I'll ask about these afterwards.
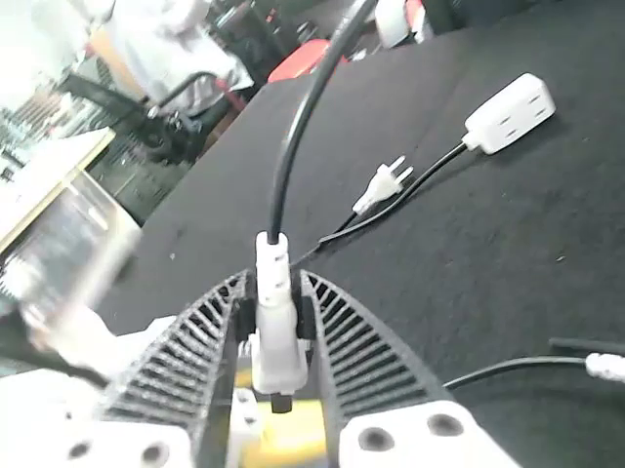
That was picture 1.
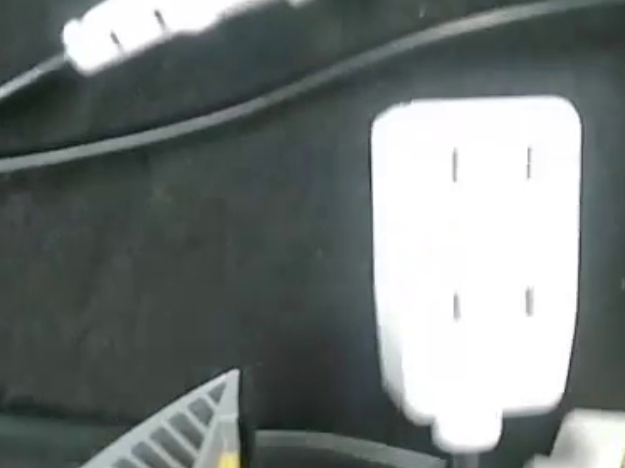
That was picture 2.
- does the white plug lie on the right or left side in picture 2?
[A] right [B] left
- A
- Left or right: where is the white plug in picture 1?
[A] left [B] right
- B
